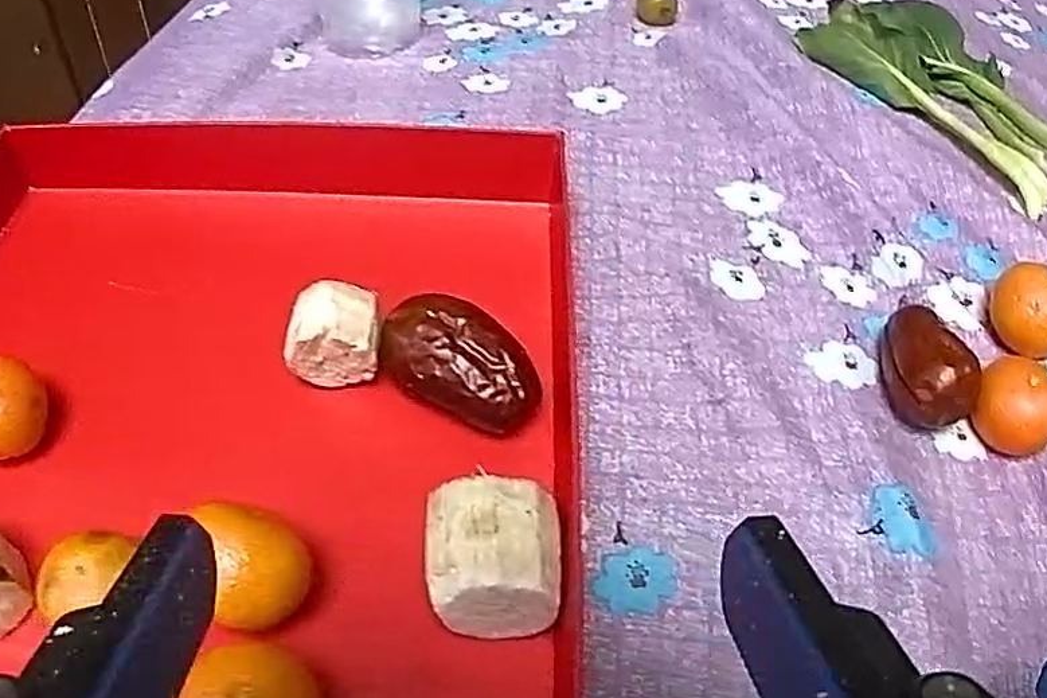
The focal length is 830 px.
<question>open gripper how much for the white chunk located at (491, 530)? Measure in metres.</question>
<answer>About 0.032 m</answer>
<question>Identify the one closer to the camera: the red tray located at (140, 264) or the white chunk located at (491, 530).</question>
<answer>The white chunk</answer>
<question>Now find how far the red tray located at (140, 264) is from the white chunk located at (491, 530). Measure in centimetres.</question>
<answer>About 18.5 cm</answer>
